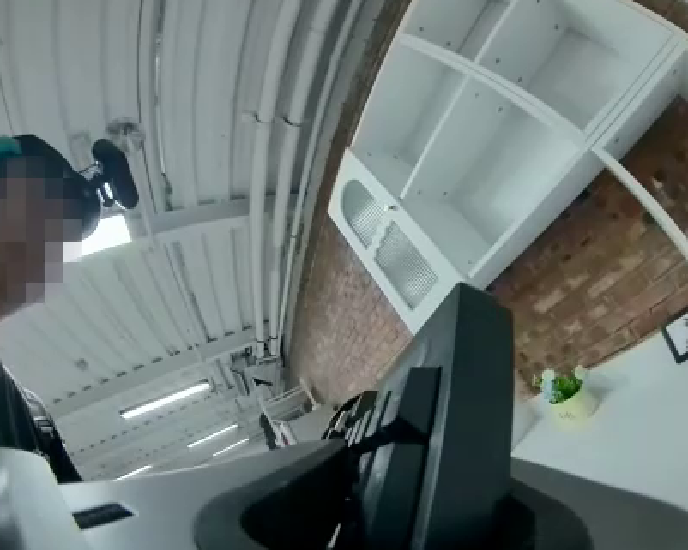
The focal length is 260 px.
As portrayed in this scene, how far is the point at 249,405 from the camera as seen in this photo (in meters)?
4.51

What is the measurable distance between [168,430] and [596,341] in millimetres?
5986

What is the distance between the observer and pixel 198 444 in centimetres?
429.3

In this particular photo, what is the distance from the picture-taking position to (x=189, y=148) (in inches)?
61.53

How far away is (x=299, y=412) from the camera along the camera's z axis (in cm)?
305.2

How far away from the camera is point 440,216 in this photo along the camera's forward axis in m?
0.78

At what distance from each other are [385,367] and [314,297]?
98.6 cm

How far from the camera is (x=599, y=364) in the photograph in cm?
53.9

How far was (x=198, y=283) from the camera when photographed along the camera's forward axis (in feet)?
8.01

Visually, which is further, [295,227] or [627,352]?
[295,227]

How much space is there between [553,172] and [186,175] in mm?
2013

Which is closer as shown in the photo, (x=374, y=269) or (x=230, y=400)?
(x=374, y=269)

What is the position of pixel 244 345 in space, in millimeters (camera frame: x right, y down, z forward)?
(-1322, 882, 3306)

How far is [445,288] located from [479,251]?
0.593 feet

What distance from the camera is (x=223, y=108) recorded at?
1479 mm

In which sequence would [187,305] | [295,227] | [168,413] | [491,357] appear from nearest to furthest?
[491,357]
[295,227]
[187,305]
[168,413]

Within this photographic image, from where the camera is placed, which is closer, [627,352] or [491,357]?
[491,357]

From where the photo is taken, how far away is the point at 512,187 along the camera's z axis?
0.68 metres

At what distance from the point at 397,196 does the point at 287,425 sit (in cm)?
242.6

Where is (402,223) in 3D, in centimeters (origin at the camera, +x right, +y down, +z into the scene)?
(17.1, -15.8, 77.1)

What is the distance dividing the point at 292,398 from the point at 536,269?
3.17 m

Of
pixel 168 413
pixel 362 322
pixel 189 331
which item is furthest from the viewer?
pixel 168 413

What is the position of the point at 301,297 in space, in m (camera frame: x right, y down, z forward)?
(-0.434, 0.219, 2.642)
